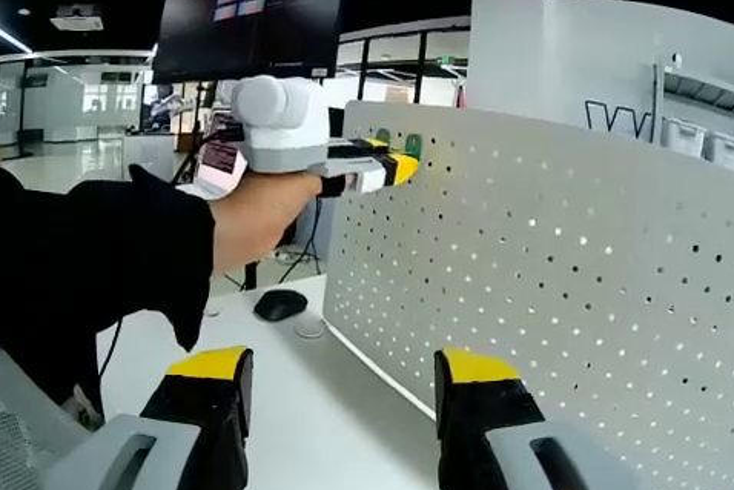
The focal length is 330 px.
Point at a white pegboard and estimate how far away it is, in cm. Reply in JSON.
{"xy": [495, 240], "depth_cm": 28.1}
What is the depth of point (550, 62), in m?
2.125
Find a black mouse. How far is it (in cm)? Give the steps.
Pixel: (280, 304)
Edges: (255, 306), (306, 306)
Apparent size = 306 - 255 = 51 px
Physical size ≈ 9.2 cm
Depth = focal length * physical size / apparent size = 330 * 9.2 / 51 = 59.5 cm
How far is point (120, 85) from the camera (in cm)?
468.7
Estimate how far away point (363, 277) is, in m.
0.445
